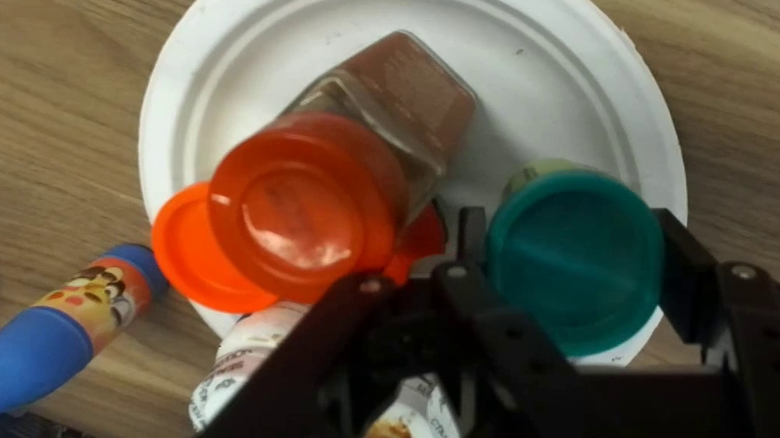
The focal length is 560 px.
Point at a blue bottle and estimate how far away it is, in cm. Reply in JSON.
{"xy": [46, 353], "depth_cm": 21.2}
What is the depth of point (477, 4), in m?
0.19
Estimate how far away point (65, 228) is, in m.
0.27
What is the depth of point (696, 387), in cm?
9.2
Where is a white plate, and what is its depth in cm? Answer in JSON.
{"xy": [577, 46], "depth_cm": 18.8}
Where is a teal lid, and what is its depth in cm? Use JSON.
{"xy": [577, 261], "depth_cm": 15.6}
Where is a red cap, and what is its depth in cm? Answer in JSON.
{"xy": [299, 207], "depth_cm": 12.3}
